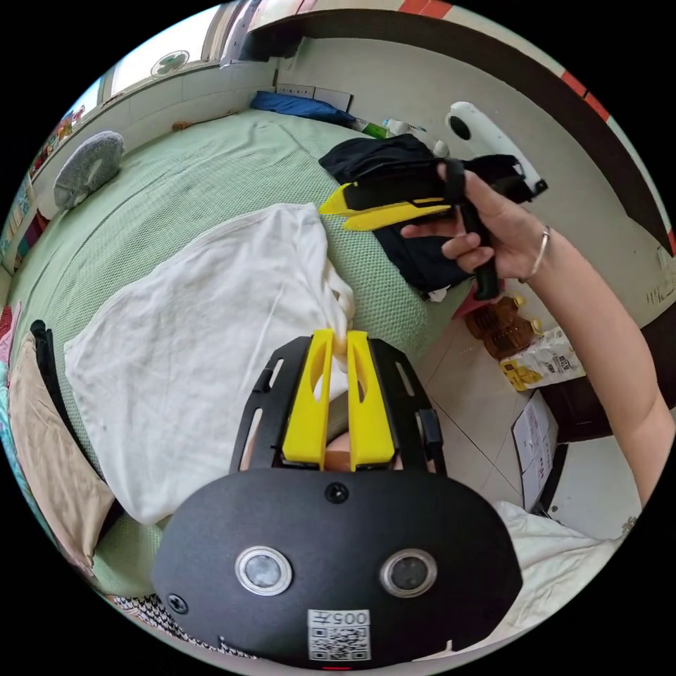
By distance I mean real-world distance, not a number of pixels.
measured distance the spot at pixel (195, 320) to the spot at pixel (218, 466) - 19.5 centimetres
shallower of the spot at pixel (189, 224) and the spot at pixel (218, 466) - the spot at pixel (218, 466)
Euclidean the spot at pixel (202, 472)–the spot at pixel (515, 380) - 161.3 centimetres
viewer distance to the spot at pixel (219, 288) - 24.9 centimetres
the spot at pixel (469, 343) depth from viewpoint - 105.8 centimetres
